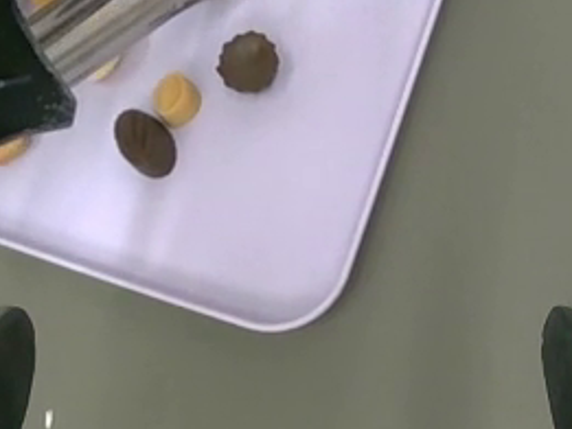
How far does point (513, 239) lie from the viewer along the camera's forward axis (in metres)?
0.36

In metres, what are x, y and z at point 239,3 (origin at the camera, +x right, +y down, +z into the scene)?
(-0.023, -0.106, 0.430)

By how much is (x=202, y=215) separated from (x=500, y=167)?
0.14 meters

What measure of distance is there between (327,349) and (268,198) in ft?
0.25

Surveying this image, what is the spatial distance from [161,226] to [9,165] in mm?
92

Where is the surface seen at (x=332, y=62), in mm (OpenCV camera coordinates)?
(22, -72, 408)

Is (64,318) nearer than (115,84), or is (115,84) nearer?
(64,318)

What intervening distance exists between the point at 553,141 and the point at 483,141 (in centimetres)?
3.0

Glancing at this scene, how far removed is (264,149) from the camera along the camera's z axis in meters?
0.41

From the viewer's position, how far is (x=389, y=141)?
380 mm

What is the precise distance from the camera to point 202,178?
1.344 ft

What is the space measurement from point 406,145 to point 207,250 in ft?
0.34

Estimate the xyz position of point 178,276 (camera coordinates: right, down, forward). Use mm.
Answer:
(-49, 29, 400)

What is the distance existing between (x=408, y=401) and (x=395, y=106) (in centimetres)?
13.3

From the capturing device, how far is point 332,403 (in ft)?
1.20

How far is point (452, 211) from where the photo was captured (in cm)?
37.5

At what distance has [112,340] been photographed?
0.40 metres

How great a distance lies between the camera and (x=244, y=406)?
0.38 meters

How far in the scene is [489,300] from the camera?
361 mm
